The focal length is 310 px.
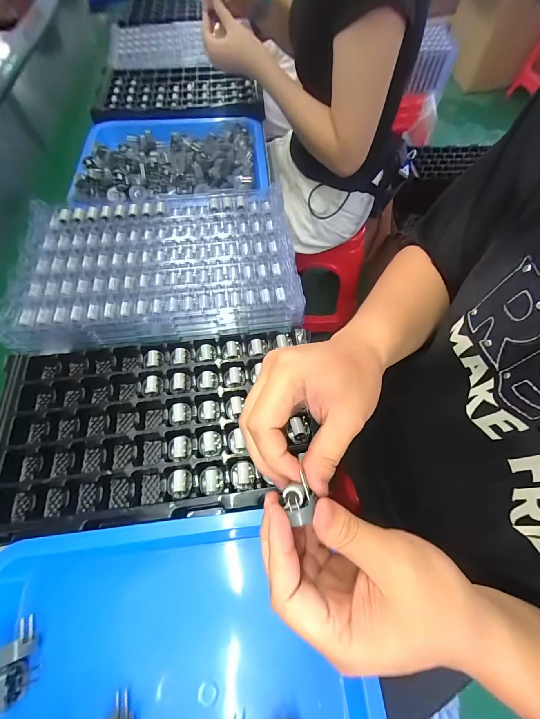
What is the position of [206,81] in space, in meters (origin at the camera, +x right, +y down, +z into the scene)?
(-0.145, -0.637, 0.699)

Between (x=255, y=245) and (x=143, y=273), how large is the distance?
15.8 centimetres

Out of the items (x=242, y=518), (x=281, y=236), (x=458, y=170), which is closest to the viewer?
(x=242, y=518)

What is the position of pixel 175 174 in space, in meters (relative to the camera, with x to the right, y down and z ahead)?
(-0.152, -0.299, 0.493)

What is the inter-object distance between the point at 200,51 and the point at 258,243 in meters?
0.682

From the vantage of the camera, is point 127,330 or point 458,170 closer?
point 127,330

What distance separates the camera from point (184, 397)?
354 millimetres

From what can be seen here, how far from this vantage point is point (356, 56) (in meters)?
0.478

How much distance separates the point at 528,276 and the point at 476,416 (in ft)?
0.363

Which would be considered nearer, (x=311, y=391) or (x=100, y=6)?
(x=311, y=391)

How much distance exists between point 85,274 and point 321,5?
581 millimetres

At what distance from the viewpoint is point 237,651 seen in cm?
29.9

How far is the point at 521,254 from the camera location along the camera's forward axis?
21.6 centimetres

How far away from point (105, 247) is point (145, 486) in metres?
0.315

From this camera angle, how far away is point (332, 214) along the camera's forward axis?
734 millimetres

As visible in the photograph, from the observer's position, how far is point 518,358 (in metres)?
0.219

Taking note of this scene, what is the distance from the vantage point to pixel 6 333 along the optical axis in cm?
35.5

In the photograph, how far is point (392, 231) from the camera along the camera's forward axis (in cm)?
102.4

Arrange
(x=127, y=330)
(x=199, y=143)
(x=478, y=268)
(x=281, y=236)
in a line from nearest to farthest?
(x=478, y=268)
(x=127, y=330)
(x=281, y=236)
(x=199, y=143)

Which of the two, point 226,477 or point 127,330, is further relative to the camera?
point 127,330

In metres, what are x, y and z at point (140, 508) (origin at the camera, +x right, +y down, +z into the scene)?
(-0.125, 0.144, 0.295)

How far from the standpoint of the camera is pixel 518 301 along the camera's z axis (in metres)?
0.216

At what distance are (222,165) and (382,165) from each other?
1.375 feet
